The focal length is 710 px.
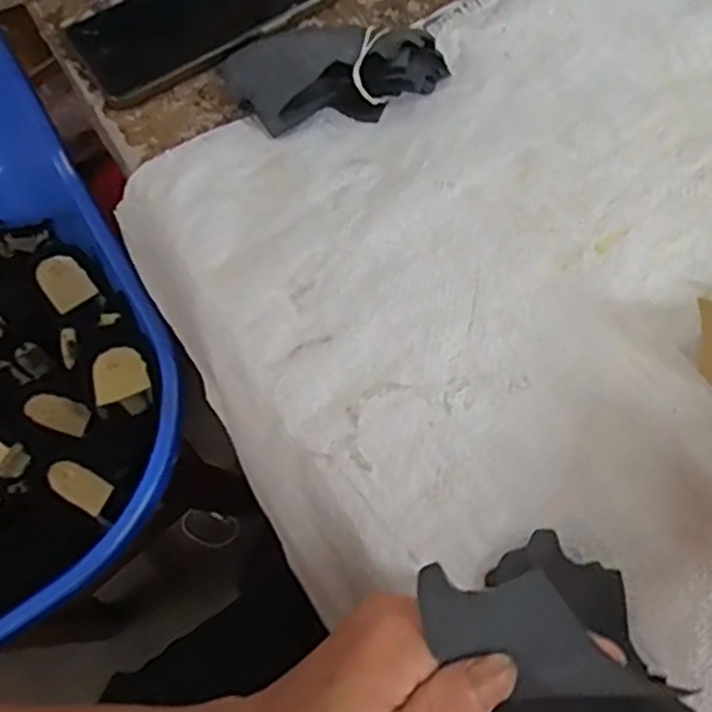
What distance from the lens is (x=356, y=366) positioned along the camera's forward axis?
366 millimetres

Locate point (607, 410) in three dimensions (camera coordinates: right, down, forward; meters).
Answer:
(0.123, 0.027, 0.340)

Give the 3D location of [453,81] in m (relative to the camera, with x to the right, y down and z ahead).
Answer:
(0.060, -0.170, 0.423)

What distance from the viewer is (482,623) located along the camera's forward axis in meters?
0.236

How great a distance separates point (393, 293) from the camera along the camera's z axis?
0.379m

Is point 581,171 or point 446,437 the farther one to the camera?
point 581,171

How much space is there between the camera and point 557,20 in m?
0.422

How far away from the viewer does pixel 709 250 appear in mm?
360

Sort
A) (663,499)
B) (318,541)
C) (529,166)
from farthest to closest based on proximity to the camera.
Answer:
(529,166) > (318,541) > (663,499)

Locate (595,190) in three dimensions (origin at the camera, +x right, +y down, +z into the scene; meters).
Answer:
(0.136, -0.094, 0.384)

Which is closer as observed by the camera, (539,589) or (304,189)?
(539,589)

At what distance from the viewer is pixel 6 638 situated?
45.3cm

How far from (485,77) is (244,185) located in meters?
0.162

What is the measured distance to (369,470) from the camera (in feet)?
1.142

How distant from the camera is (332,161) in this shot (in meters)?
0.413

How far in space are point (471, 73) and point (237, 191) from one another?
161 millimetres

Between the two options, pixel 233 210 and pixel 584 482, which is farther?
pixel 233 210

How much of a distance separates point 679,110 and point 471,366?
208mm

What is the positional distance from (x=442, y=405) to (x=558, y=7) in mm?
270

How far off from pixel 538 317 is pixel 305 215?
0.467 ft

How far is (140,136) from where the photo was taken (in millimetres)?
441

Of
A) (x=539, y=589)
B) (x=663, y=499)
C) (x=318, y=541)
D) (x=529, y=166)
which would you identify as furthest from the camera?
(x=529, y=166)

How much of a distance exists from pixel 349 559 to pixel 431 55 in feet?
0.943
